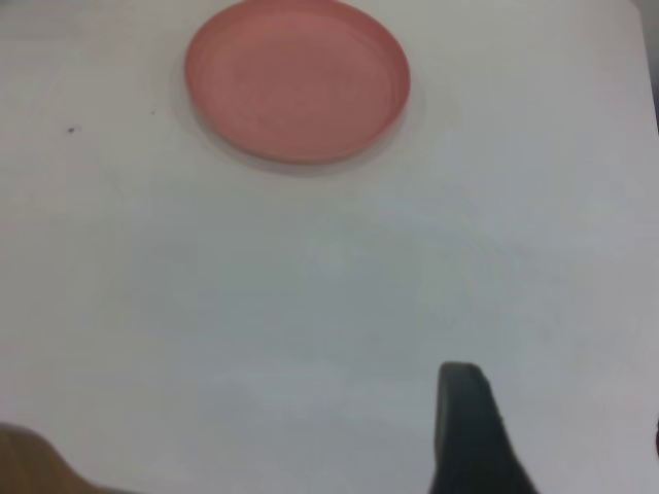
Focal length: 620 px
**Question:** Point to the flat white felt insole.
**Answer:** no flat white felt insole visible

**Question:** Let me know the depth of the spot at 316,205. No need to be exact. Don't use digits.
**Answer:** fifty-one centimetres

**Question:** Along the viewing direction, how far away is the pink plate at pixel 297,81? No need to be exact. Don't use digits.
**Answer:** fifty-eight centimetres

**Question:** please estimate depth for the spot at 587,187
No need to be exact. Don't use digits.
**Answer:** fifty-four centimetres

